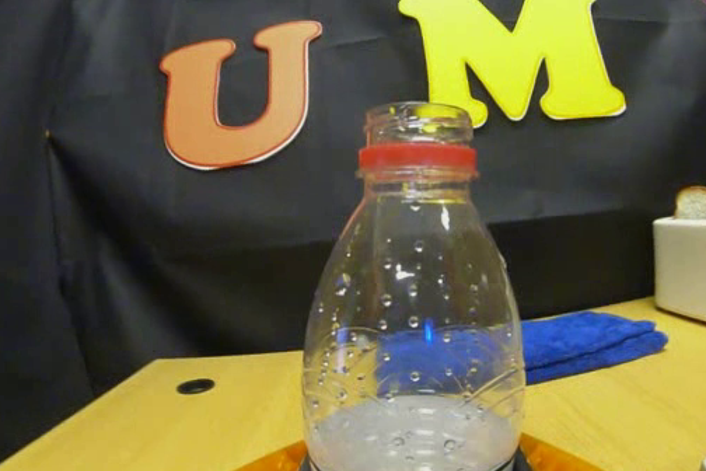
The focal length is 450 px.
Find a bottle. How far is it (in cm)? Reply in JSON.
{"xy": [412, 338], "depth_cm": 9.3}
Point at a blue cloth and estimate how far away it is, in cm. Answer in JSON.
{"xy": [580, 342], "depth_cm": 46.7}
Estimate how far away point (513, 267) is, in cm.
65.4
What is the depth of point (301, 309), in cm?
66.5
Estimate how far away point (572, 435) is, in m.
0.312
